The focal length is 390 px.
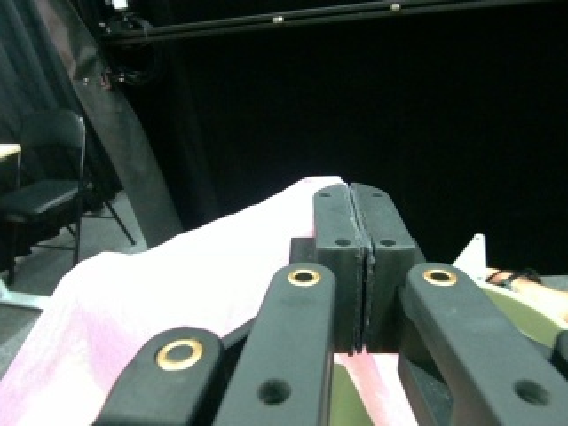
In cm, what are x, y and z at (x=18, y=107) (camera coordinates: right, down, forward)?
(-146.6, -58.7, 226.4)

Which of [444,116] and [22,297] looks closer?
[444,116]

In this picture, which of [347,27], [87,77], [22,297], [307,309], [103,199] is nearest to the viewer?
[307,309]

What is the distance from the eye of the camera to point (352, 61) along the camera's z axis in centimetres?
117.4

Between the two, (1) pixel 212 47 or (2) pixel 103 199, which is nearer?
(1) pixel 212 47

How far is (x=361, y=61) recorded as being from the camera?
1.165m

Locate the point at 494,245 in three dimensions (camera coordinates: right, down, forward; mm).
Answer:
(763, 119, 1331)

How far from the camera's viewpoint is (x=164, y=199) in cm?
163.6

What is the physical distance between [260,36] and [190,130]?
1.457 feet

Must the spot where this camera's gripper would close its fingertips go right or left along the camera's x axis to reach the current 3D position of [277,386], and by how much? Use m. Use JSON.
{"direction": "left", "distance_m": 0.020}

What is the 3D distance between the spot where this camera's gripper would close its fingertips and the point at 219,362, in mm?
63

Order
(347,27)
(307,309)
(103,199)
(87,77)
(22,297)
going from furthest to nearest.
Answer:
1. (103,199)
2. (22,297)
3. (87,77)
4. (347,27)
5. (307,309)

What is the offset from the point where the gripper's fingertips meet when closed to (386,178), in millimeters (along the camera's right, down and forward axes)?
(342, -130, 1222)

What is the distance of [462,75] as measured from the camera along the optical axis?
1096mm

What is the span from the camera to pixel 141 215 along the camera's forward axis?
163.5cm

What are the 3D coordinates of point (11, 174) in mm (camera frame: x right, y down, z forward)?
(-1423, -201, 2143)

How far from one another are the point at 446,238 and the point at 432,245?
0.061 m

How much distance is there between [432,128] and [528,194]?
1.289 feet

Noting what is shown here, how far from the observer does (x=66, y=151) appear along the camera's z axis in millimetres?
2350

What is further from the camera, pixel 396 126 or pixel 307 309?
pixel 396 126

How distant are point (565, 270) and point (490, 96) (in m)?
0.712

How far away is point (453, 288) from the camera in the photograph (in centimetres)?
6.8

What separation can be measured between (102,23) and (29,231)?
1462 mm

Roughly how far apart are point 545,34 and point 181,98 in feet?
3.814

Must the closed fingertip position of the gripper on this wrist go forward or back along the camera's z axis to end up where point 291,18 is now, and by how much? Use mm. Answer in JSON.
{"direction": "forward", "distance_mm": 1015}

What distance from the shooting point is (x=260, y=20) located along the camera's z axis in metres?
1.157

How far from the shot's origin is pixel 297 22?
3.658ft
